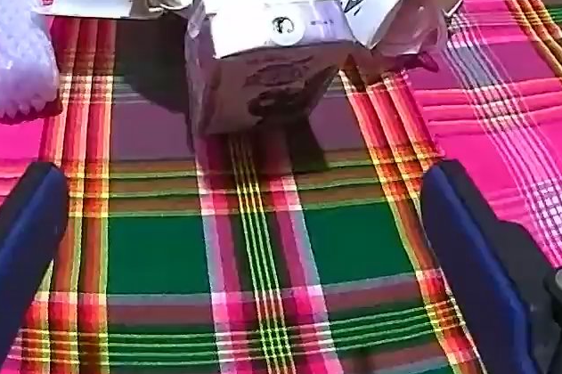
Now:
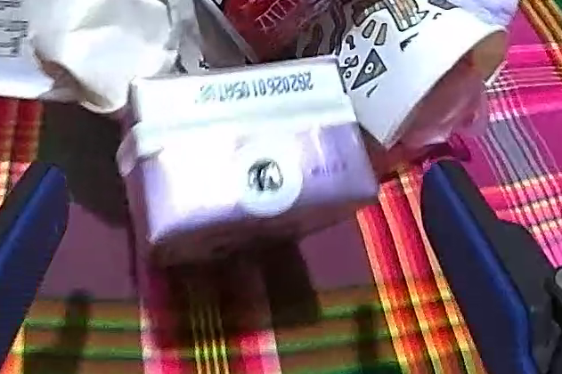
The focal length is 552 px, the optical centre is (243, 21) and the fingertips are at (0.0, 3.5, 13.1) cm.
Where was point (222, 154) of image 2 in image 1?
[255, 12]
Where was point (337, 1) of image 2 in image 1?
out of view
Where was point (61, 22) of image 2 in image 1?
out of view
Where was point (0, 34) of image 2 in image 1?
out of view
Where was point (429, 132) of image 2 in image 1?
[403, 46]
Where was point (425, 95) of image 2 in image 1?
[393, 10]
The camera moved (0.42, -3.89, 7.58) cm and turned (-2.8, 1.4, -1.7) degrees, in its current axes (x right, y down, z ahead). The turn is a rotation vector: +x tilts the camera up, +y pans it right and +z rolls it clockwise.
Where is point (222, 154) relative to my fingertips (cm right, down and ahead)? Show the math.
In image 1: (255, 12)
Lens distortion: small
Without the rotation = (255, 12) rotated by (2.8, -1.4, 1.7) degrees = (242, -15)
Parallax in y = -15 - 154 = -169 px
Pixels from centre = -15 - 21 = -36 px
Depth = (focal length * move down - pixels from centre * move ahead) / parallax = (552 * (-3.89) - (-36) * 7.58) / (-169) = (-2147.28 - (-272.88)) / (-169) = -1874.4 / (-169) = 11.1 cm
Right of the camera = (x - centre x) * depth / focal length = (222 - 243) * 11.1 / 552 = -0.4 cm
Down from the camera = (y - centre y) * depth / focal length = (154 - 21) * 11.1 / 552 = 2.7 cm
From the fingertips = (right, down, depth) - fingertips = (-0.4, 2.7, 11.1) - (0.0, 3.5, 13.1) = (-0.4, -0.8, -2.0) cm
Is that point where the fingertips would close? maybe
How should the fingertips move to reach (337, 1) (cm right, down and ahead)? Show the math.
In image 1: out of view, so can't triangulate
Depth by eye ~ 20.2 cm
Right of the camera = (x - centre x) * depth / focal length = (337 - 243) * 20.2 / 552 = 3.4 cm
Down from the camera = (y - centre y) * depth / focal length = (1 - 21) * 20.2 / 552 = -0.7 cm
From the fingertips = (right, down, depth) - fingertips = (3.4, -0.7, 20.2) - (0.0, 3.5, 13.1) = (3.4, -4.2, 7.1) cm
Is that point where the fingertips would close? no
